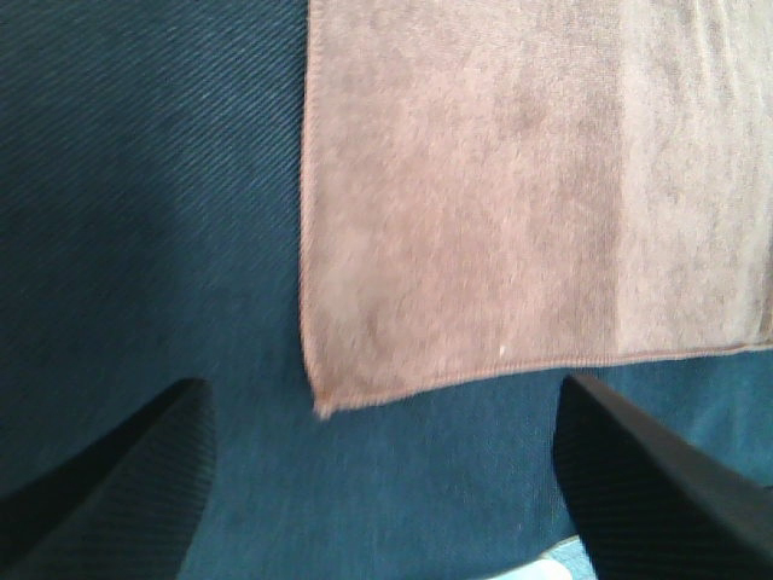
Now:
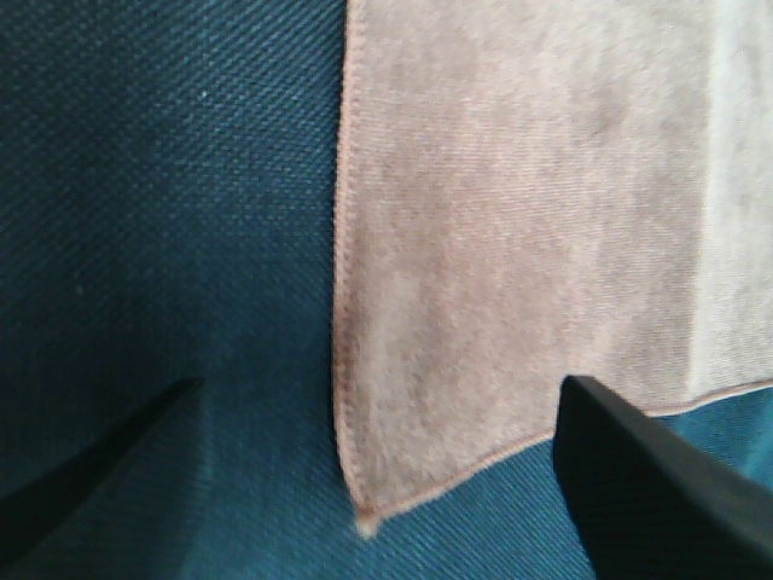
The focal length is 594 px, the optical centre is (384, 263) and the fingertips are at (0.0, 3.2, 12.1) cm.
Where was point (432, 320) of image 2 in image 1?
[381, 268]
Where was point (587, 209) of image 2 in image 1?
[513, 190]
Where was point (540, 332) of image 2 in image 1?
[476, 286]
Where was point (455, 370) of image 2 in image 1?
[402, 307]
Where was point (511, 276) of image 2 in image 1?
[448, 238]
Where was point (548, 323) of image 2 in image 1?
[484, 279]
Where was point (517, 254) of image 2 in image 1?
[453, 221]
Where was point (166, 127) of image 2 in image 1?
[177, 118]
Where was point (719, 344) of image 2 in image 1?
[653, 313]
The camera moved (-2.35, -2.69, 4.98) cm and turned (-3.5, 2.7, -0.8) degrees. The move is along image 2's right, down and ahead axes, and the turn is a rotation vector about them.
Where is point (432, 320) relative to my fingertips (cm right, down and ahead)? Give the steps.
Match in image 1: (381, 268)
Lens distortion: small
Without the rotation = (381, 268) rotated by (3.5, -2.7, 0.8) degrees = (353, 231)
Disparity in y = 231 - 320 = -89 px
Pixels from centre = 231 - 263 = -32 px
Depth = (focal length × move down - pixels from centre × move ahead) / disparity = (594 × (-2.69) - (-32) × 4.98) / (-89) = (-1597.86 - (-159.36)) / (-89) = -1438.5 / (-89) = 16.2 cm
Right of the camera = (x - centre x) × depth / focal length = (432 - 384) × 16.2 / 594 = 1.3 cm
Down from the camera = (y - centre y) × depth / focal length = (320 - 263) × 16.2 / 594 = 1.6 cm
Offset = (right, down, depth) - fingertips = (1.3, 1.6, 16.2) - (0.0, 3.2, 12.1) = (1.3, -1.6, 4.1) cm
Between the fingers? no
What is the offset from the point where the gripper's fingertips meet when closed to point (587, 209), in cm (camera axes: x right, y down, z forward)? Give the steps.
Match in image 1: (513, 190)
Lens distortion: small
Without the rotation = (513, 190) rotated by (3.5, -2.7, 0.8) degrees = (486, 155)
Disparity in x = 486 - 587 = -101 px
Pixels from centre = 486 - 384 = 102 px
Depth = (focal length × move right - pixels from centre × move ahead) / disparity = (594 × (-2.35) - 102 × 4.98) / (-101) = (-1395.9 - 507.96) / (-101) = -1903.86 / (-101) = 18.9 cm
Right of the camera = (x - centre x) × depth / focal length = (587 - 384) × 18.9 / 594 = 6.5 cm
Down from the camera = (y - centre y) × depth / focal length = (209 - 263) × 18.9 / 594 = -1.7 cm
Offset = (right, down, depth) - fingertips = (6.5, -1.7, 18.9) - (0.0, 3.2, 12.1) = (6.5, -4.9, 6.8) cm
Between the fingers? no
